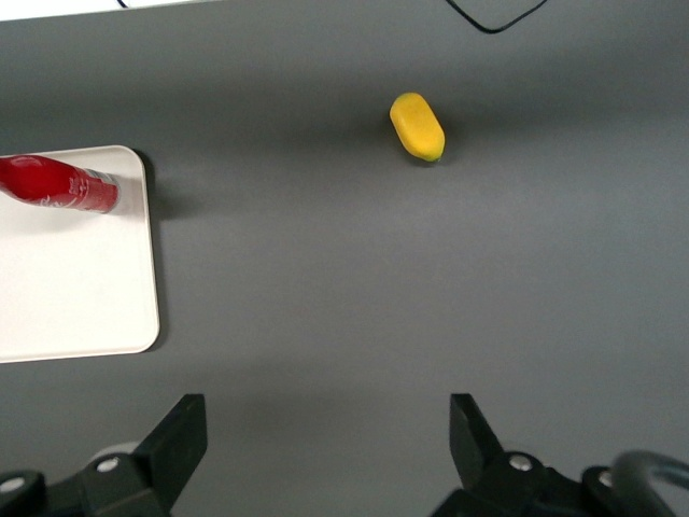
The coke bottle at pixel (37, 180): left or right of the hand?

Left.

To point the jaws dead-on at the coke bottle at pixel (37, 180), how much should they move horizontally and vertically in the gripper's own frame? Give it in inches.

Left: 12.0 inches and up: 3.9 inches.

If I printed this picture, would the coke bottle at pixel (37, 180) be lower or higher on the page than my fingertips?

Higher.

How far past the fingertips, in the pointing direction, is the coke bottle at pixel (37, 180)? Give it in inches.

Approximately 10.6 inches.

